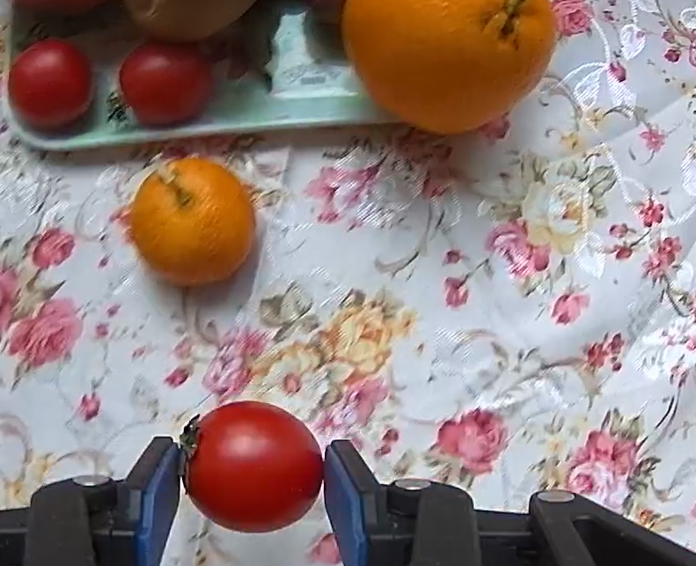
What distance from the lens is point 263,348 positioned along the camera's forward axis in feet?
0.745

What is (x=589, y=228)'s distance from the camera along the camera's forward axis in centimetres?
24.1

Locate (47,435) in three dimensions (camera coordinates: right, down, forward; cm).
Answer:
(-10.8, 5.6, 21.7)

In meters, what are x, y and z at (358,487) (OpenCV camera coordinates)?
(0.002, 0.034, 0.105)

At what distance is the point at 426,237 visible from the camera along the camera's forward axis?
0.235 meters

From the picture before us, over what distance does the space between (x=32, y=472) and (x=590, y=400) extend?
0.683 ft

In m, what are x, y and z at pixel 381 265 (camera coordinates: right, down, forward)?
(0.012, -0.006, 0.234)

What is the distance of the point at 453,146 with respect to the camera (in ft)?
0.784

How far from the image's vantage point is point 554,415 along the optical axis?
0.229 metres

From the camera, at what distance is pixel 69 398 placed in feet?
0.721

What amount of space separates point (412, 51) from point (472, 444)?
0.132 metres

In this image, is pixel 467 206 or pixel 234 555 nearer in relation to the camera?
pixel 234 555

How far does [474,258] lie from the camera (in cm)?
23.6

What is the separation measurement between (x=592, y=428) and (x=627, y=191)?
9.3cm

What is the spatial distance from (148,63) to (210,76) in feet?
0.077

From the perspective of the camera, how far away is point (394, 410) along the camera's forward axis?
0.226m

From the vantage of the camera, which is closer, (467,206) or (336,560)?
(336,560)

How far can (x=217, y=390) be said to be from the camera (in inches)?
8.78

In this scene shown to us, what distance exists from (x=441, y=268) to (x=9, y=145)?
0.176m

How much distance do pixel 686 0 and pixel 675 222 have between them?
116mm
